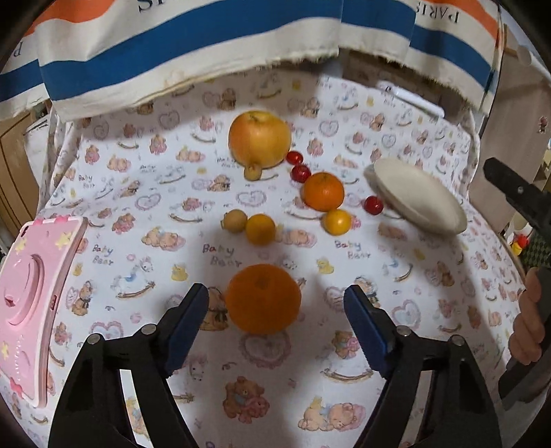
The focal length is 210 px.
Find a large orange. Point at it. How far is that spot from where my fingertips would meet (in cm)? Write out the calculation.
Where the fingertips would meet: at (273, 285), depth ≈ 13.1 cm
Large orange: at (263, 298), depth ≈ 12.3 cm
Ahead = object depth - fingertip depth = 12.3 - 13.1 = -0.8 cm
Right of the fingertips ≈ -0.6 cm
Down from the fingertips ≈ 0.6 cm
Distance = √(ahead² + right² + down²) = √((-0.8)² + (-0.6)² + 0.6²) = 1.2 cm
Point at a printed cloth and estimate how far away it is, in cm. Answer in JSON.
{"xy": [155, 193], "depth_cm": 24.1}
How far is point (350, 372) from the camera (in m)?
0.125
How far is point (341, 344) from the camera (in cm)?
14.1
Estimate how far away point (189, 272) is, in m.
0.171
